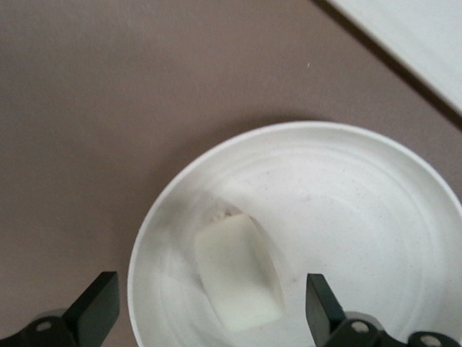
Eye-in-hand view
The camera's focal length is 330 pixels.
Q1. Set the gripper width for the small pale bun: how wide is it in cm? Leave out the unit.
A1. 4.0

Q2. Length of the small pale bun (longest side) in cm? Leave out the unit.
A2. 5.7

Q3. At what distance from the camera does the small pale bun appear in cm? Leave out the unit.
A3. 16.2

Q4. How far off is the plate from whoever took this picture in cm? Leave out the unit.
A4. 19.6

